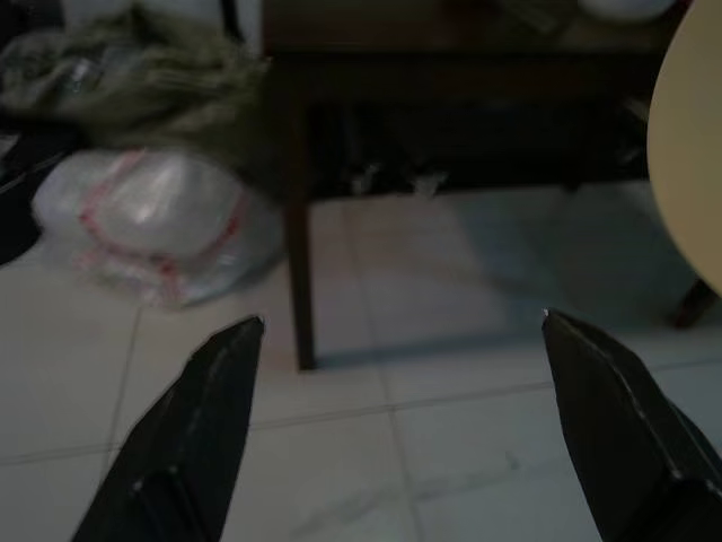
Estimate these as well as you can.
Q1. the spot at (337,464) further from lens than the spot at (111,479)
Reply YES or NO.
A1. YES

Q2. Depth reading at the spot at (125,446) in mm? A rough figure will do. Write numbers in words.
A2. seventy-three millimetres

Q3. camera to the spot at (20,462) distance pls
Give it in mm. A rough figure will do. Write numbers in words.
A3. eight hundred fifty-three millimetres

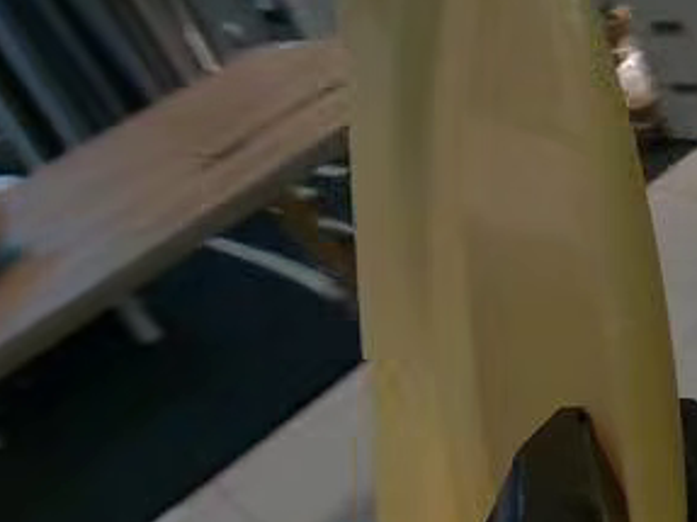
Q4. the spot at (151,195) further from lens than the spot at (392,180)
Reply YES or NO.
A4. YES

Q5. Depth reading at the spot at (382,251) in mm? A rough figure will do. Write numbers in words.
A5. one hundred ninety-one millimetres

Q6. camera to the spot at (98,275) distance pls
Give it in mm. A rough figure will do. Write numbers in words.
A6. seven hundred fifty-two millimetres

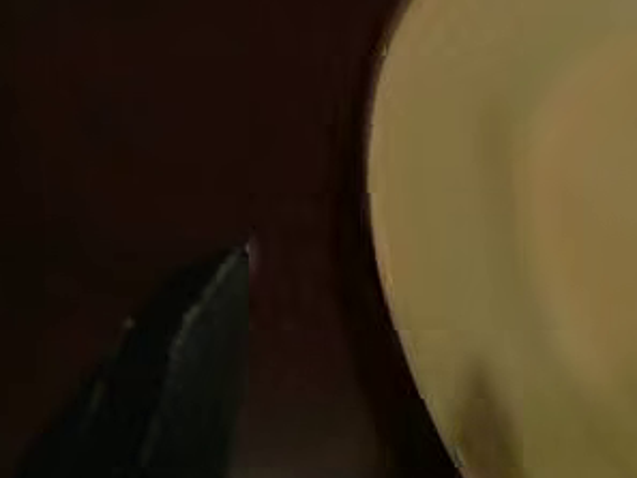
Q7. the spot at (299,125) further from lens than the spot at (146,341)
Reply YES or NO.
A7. YES

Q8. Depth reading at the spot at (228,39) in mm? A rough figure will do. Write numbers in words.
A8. one hundred ninety-two millimetres

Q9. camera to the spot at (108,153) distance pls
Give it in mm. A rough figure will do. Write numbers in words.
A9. one hundred seventy-four millimetres

